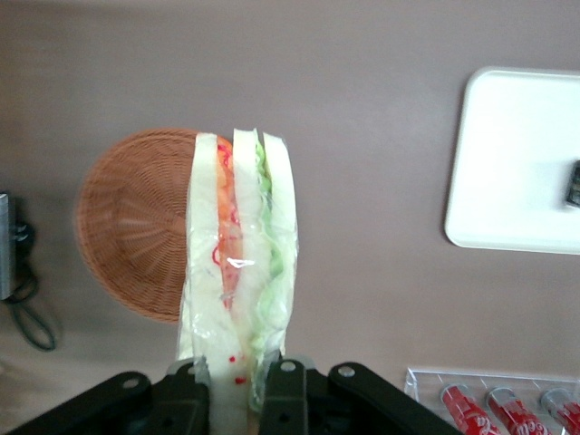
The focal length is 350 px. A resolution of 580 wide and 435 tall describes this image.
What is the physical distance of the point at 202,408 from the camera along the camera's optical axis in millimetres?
92

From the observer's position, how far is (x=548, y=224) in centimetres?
55.8

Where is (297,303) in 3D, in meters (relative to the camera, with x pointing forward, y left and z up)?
(0.591, -0.008, -0.136)

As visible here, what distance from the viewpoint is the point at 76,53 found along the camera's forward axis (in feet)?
1.68

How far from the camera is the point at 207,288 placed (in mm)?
127

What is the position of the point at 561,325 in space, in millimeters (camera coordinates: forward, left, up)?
(594, -457, -176)

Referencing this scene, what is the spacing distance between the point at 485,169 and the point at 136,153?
52.2 centimetres

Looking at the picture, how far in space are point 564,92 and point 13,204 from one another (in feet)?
2.70

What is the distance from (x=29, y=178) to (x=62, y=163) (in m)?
0.06

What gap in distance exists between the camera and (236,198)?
0.15m

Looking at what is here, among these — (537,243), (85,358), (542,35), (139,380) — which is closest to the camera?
(139,380)

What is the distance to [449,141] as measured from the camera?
0.53 meters

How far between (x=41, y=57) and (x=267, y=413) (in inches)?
24.85

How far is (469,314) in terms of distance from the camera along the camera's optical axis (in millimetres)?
592

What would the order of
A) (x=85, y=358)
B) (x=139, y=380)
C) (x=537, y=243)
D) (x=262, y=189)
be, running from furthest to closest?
(x=85, y=358) → (x=537, y=243) → (x=262, y=189) → (x=139, y=380)

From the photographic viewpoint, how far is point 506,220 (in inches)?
21.93

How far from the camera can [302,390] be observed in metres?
0.10

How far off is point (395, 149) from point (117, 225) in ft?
1.47

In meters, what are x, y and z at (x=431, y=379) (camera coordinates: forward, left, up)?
(0.618, -0.246, -0.278)

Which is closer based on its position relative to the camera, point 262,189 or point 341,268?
point 262,189

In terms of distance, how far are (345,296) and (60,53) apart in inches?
22.58

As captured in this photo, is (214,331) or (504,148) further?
(504,148)

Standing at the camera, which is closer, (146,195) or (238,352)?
(238,352)
